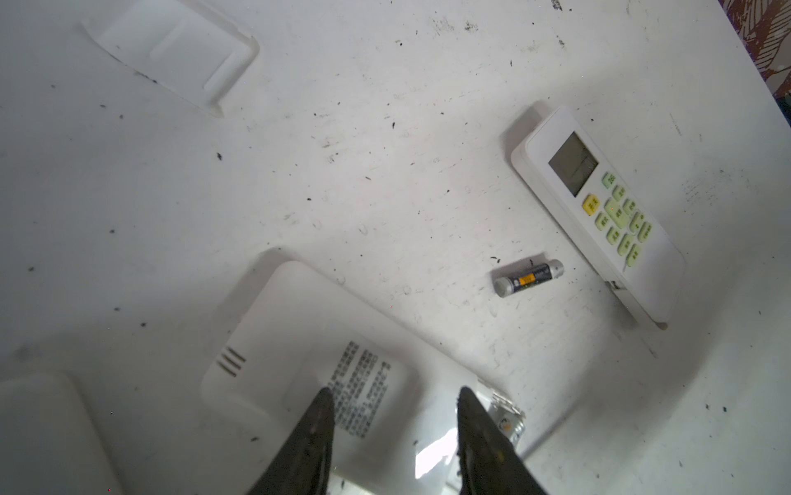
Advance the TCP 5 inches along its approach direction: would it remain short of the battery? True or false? false
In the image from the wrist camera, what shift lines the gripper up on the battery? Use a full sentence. The end effector points straight at the battery after shifting 2.4 inches to the right and 0.3 inches up.
